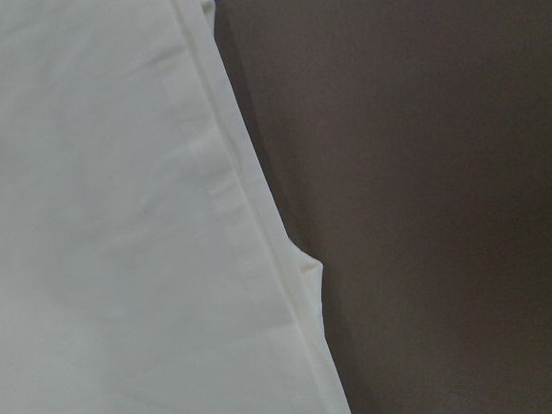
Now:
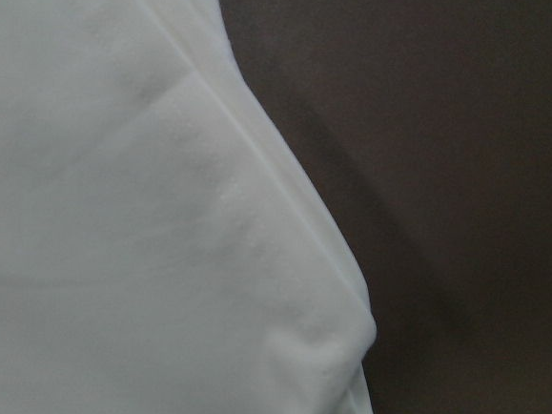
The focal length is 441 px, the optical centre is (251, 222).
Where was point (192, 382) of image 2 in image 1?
out of view
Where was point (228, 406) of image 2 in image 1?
out of view
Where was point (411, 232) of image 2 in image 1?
out of view
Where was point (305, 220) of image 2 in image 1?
out of view
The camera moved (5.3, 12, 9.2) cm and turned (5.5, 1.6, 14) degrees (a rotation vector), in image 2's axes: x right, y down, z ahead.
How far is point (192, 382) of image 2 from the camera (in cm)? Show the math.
Same point in image 1: out of view, so can't triangulate
Estimated depth ≈ 14.5 cm
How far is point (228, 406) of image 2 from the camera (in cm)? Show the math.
Same point in image 1: out of view, so can't triangulate
Estimated depth ≈ 14.4 cm
